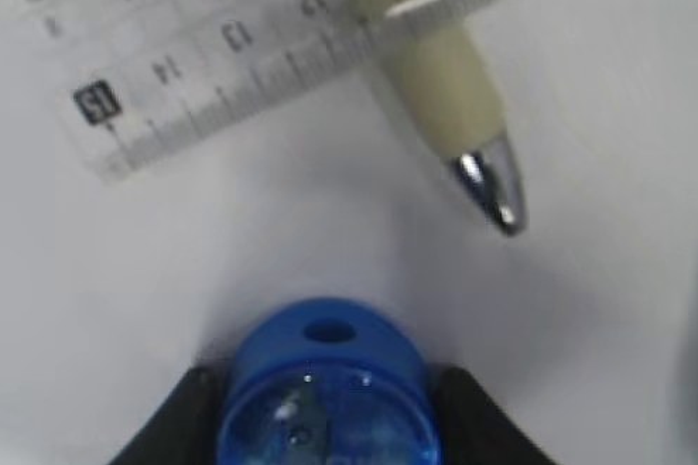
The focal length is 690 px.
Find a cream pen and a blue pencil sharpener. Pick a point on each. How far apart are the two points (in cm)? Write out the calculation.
Cream pen: pixel (440, 72), depth ≈ 9.1 cm
Blue pencil sharpener: pixel (327, 426), depth ≈ 10.2 cm
Difference across the image ≈ 5.1 cm
Depth difference = 10.2 − 9.1 = 1.1 cm
Total distance = √(difference across the image² + depth difference²) = √(5.1² + 1.1²) = 5.2 cm
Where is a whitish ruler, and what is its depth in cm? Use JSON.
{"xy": [229, 65], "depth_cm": 8.9}
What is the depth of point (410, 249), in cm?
11.1
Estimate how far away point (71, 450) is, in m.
0.128
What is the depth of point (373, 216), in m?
0.109
